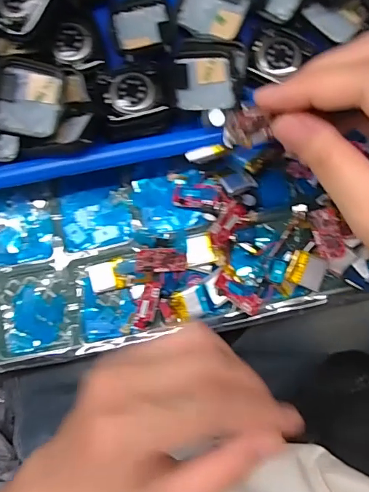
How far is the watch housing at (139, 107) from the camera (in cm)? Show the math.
Edge pixels: (134, 64), (134, 139)
Actual size ~ 4.3 cm
Size in the image = 139 - 64 = 75 px
Focal length ~ 430 px
Distance = focal length * actual size / size in the image = 430 * 4.3 / 75 = 24.7 cm
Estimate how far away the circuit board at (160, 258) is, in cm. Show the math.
Edge pixels: (135, 260), (186, 260)
Actual size ~ 3.0 cm
Size in the image = 186 - 135 = 51 px
Distance = focal length * actual size / size in the image = 430 * 3.0 / 51 = 25.3 cm
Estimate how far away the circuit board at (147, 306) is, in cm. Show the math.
Edge pixels: (152, 282), (142, 329)
Actual size ~ 2.8 cm
Size in the image = sqrt((152 - 142)**2 + (329 - 282)**2) = 48 px
Distance = focal length * actual size / size in the image = 430 * 2.8 / 48 = 25.1 cm
